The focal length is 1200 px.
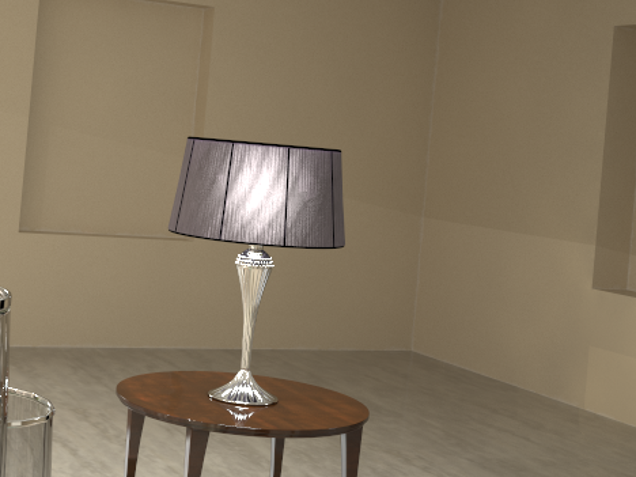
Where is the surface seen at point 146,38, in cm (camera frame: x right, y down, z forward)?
(-97, -113, 669)

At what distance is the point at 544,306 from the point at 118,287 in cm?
229

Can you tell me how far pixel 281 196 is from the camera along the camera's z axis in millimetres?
3015

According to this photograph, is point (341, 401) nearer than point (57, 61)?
Yes

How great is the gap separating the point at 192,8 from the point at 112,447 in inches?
121

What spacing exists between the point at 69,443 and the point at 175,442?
1.41ft

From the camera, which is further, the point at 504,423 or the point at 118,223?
the point at 118,223

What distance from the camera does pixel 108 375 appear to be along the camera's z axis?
19.3 ft

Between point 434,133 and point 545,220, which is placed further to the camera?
point 434,133

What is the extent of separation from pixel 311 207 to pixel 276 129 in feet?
13.1

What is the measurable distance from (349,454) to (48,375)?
2.87 m

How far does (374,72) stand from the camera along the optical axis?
7.30m

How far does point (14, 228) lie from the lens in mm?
6278

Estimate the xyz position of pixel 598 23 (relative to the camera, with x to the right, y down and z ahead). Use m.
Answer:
(1.44, -1.11, 6.32)

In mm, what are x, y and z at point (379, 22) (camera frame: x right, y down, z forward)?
(375, -1307, 7280)

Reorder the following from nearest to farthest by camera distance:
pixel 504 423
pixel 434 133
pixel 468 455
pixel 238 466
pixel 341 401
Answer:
pixel 341 401
pixel 238 466
pixel 468 455
pixel 504 423
pixel 434 133

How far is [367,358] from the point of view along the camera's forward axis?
7.20 m

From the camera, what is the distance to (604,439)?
5.69 m

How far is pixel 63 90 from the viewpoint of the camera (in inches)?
255

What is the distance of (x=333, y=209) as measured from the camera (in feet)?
10.2

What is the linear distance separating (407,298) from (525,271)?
1.03m

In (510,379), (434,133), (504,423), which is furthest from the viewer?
(434,133)

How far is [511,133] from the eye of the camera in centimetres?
689
